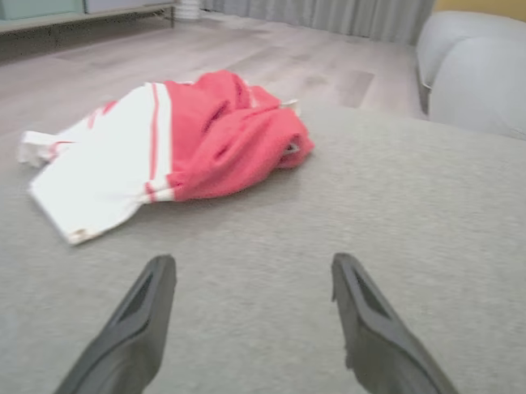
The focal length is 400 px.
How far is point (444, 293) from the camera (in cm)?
20.6
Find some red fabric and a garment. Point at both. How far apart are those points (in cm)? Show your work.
Red fabric: pixel (234, 130), depth ≈ 25.9 cm
Garment: pixel (187, 141), depth ≈ 26.1 cm
Offset in the image plane ≈ 3.2 cm
Depth offset = 26.1 − 25.9 = 0.2 cm
Distance = √(offset in the image plane² + depth offset²) = √(3.2² + 0.2²) = 3.2 cm
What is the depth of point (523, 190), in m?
0.295
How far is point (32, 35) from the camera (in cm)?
216.5
